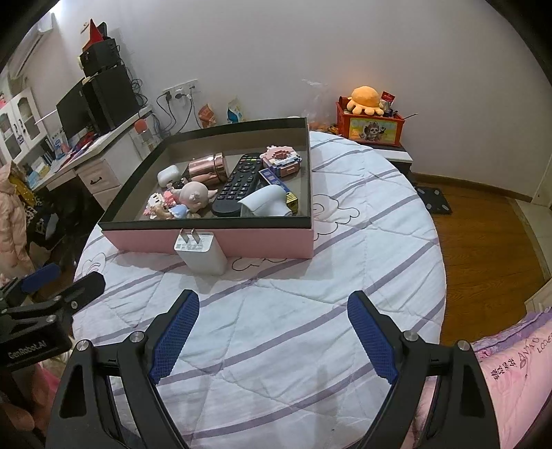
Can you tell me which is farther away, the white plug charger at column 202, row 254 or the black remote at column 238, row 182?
black remote
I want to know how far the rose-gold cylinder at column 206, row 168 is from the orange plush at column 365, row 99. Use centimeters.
91.5
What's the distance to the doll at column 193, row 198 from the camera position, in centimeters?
24.1
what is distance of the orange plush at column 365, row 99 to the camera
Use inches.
30.7
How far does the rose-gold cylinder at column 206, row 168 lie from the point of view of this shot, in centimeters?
27.8
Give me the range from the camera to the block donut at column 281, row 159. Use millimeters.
305
